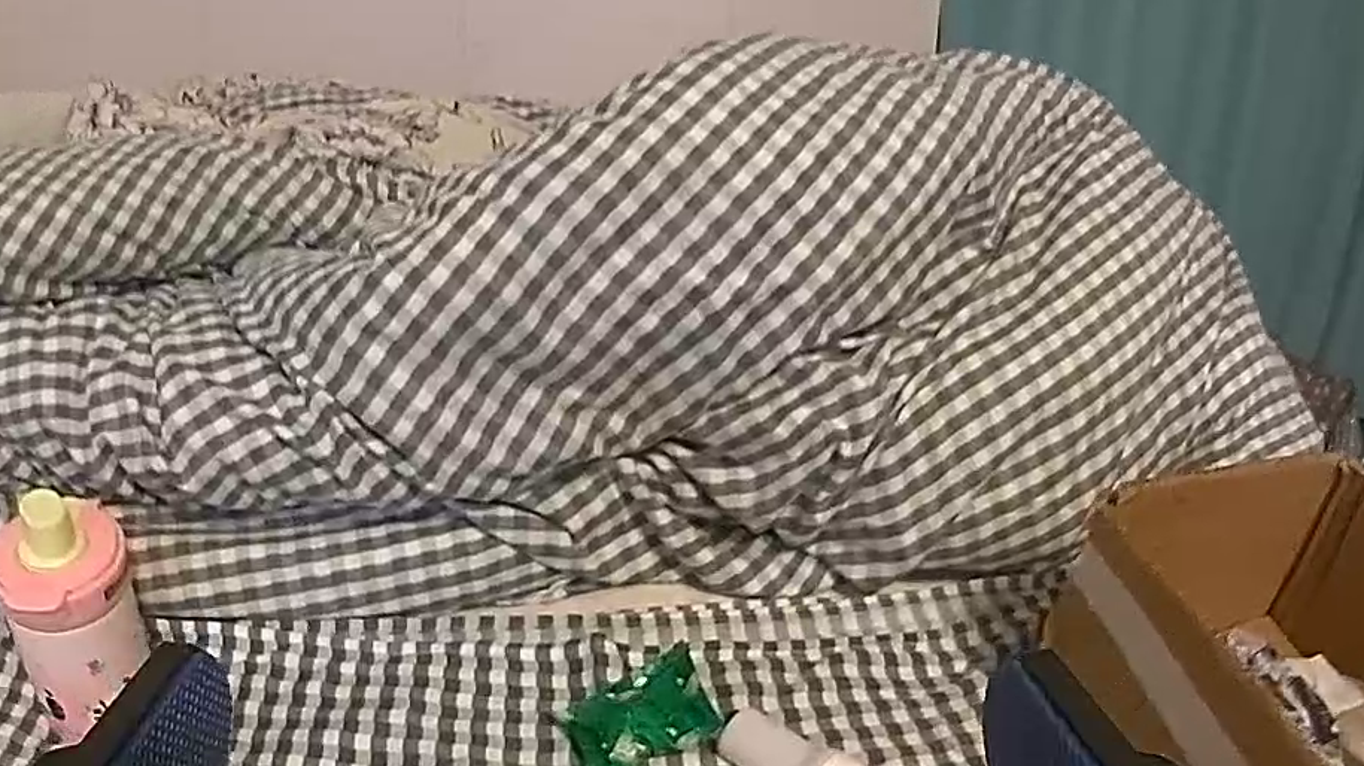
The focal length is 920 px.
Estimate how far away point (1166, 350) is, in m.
0.572
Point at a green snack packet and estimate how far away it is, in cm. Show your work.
Position in the image: (643, 713)
Edge pixels: (574, 753), (698, 687)
Size in pixels = sqrt((698 - 574)^2 + (753 - 687)^2) = 140 px
Actual size ≈ 7.6 cm
Depth = focal length * actual size / size in pixels = 920 * 7.6 / 140 = 49.9 cm
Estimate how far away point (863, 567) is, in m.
0.569
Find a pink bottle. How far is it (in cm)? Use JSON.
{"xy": [55, 565], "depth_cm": 40.7}
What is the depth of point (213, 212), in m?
0.592
